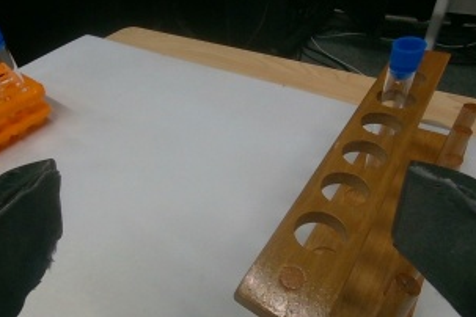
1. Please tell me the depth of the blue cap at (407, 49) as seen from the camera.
188 mm.
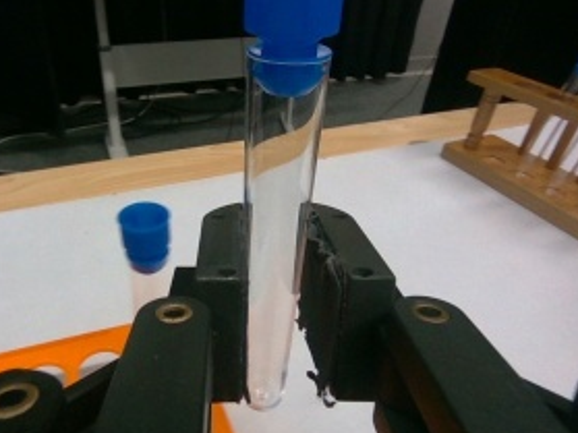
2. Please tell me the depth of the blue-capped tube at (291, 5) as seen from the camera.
51 mm.
